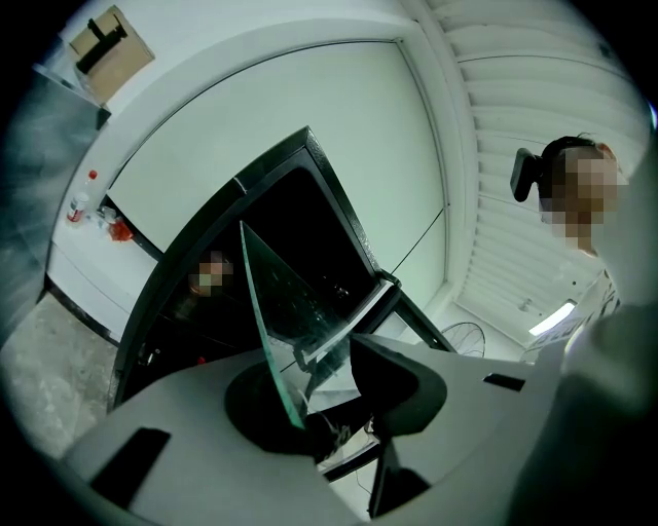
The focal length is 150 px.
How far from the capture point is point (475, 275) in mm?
2192

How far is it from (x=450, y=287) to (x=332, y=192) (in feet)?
10.548

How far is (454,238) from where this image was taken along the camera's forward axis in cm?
179.9

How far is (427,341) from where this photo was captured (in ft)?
1.138

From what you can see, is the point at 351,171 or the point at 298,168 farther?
the point at 351,171

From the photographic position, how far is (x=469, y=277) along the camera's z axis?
2.360 metres

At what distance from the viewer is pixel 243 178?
0.141 m

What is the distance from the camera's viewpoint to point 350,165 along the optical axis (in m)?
0.767

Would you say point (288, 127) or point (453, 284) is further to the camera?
point (453, 284)

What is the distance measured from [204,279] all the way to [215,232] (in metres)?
0.259

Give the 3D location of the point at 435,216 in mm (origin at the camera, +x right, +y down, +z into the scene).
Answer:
(1143, -509, 1481)

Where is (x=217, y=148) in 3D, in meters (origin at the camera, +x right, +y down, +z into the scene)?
(-0.415, -0.418, 0.414)

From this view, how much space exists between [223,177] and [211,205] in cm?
50.7

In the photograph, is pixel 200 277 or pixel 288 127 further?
pixel 288 127

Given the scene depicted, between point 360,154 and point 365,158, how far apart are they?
0.044 m

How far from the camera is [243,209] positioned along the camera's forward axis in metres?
0.154

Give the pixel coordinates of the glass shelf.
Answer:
(272, 318)

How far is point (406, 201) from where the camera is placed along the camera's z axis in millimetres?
1122
